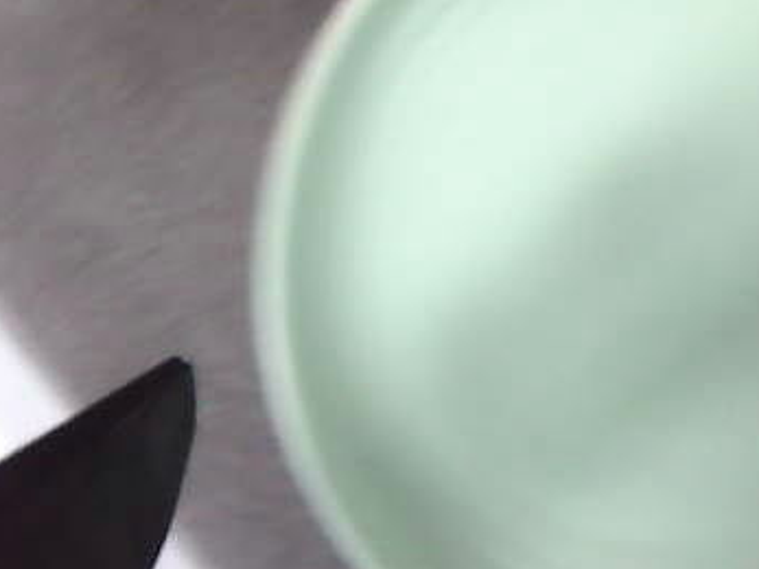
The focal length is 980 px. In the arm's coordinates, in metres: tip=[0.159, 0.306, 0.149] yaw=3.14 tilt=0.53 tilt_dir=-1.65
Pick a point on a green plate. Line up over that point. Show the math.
Green plate: at (696, 132)
Spot straight below the gripper: (473, 350)
Gap right in the picture ≈ 0.057 m
Gap up in the picture ≈ 0.055 m
Picture right, in the arm's axes = (cos(yaw), sin(yaw)) = (cos(3.14), sin(3.14)) = (-1.000, 0.002)
Picture up, in the arm's axes = (-sin(yaw), cos(yaw)) = (-0.002, -1.000)
Move = gap right * picture right + gap up * picture up = 0.057 * (-1.000, 0.002) + 0.055 * (-0.002, -1.000) = (-0.057, -0.055) m
New position = tip + move = (0.159, 0.306) + (-0.057, -0.055) = (0.102, 0.251) m
Length of the move = sqrt((-0.057)^2 + (-0.055)^2) = 0.079 m
Lined up to begin with (within 0.02 m)? 0.079 >= 0.02, so no
